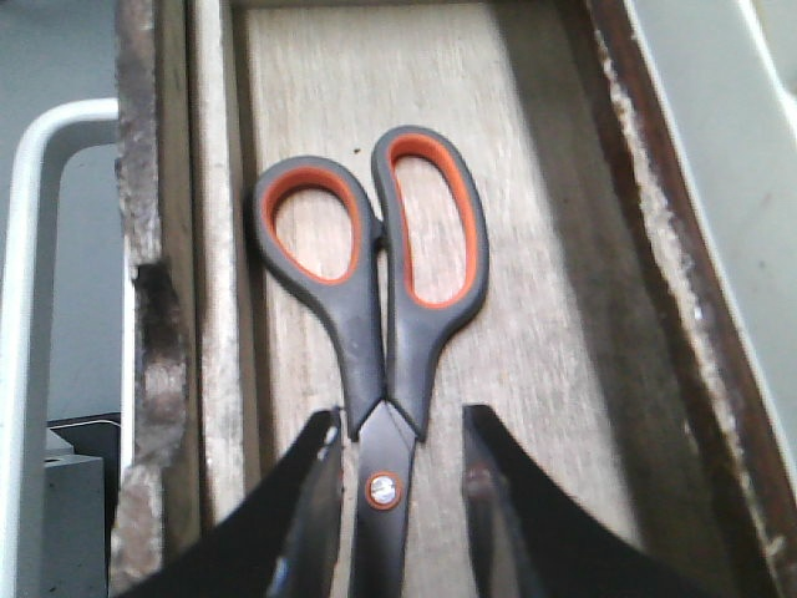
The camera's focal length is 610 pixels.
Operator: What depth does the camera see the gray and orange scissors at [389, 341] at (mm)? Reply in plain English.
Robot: The gray and orange scissors at [389, 341] sits about 191 mm away.
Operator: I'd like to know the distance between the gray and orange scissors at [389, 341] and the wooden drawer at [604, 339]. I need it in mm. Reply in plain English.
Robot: roughly 74 mm
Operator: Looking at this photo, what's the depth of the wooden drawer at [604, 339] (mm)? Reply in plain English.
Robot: Maybe 206 mm.
